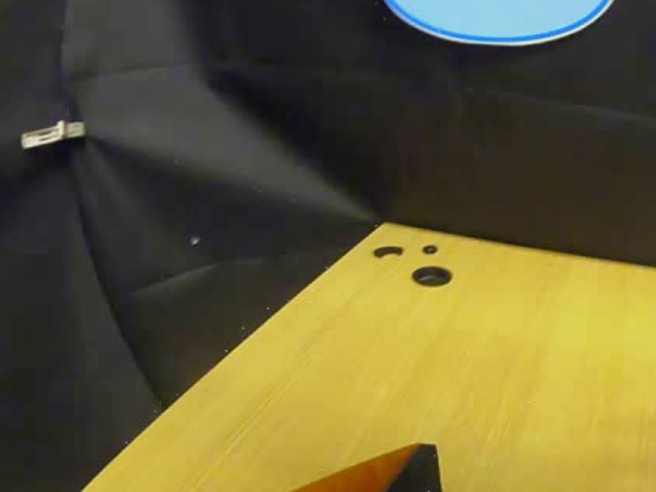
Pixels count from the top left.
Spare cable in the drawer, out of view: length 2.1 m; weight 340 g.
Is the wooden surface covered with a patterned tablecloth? No, it's bare.
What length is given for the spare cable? 2.1 m
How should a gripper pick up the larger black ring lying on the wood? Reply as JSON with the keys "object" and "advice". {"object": "larger black ring", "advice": "Approach from above, close gently on its outer edges, and lift it straight up."}
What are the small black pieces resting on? The small black pieces are resting on the yellowish wooden surface.
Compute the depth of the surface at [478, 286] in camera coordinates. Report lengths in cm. 62.9 centimetres
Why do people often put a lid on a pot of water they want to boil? A lid traps heat and steam, so the water boils sooner.
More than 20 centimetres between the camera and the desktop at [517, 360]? Yes
